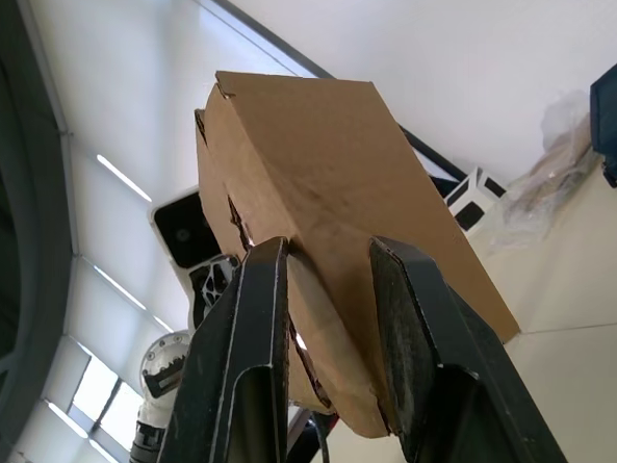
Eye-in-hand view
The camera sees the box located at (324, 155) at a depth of 11.9 cm.
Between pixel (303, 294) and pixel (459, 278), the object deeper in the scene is pixel (459, 278).
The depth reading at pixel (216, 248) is 24.4 cm.
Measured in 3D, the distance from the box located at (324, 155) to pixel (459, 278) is 5.5 cm.
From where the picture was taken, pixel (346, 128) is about 13.2 cm away.
